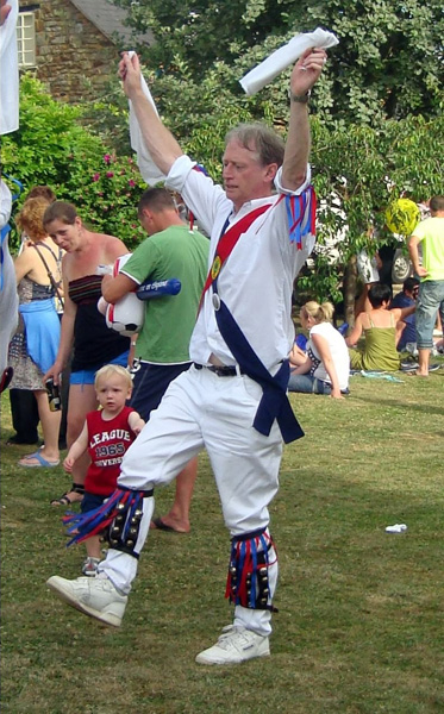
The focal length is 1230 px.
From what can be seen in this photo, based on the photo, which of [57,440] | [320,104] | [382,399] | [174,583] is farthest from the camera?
[320,104]

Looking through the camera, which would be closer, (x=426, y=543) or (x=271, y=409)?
(x=271, y=409)

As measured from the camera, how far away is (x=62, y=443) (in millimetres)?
9469

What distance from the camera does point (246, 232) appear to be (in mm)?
4730

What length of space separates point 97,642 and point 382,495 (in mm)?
3217

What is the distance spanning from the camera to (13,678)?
4.66m

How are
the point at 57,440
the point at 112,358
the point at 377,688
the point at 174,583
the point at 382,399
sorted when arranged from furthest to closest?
the point at 382,399
the point at 57,440
the point at 112,358
the point at 174,583
the point at 377,688

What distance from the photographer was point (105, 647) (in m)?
5.05

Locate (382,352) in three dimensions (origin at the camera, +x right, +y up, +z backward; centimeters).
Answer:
(183, 5, -1398)

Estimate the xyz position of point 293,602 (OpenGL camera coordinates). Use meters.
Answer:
(0.33, -1.14, -5.70)

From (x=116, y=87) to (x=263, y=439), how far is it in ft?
60.7

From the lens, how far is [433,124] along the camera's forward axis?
16.4m

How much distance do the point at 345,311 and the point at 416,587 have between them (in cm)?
1164

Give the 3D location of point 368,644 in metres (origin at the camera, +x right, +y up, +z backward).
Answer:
(0.61, -1.20, -5.12)

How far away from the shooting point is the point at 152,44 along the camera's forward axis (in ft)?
78.5

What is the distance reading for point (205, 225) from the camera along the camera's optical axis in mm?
5145

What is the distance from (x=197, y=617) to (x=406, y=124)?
40.0 ft

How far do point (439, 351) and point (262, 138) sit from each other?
11017 mm

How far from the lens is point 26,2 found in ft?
92.1

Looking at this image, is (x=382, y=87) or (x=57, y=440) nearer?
(x=57, y=440)

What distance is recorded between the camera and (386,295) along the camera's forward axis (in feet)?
46.2

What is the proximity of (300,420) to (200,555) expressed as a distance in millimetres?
4384

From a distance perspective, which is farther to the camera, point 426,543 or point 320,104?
point 320,104
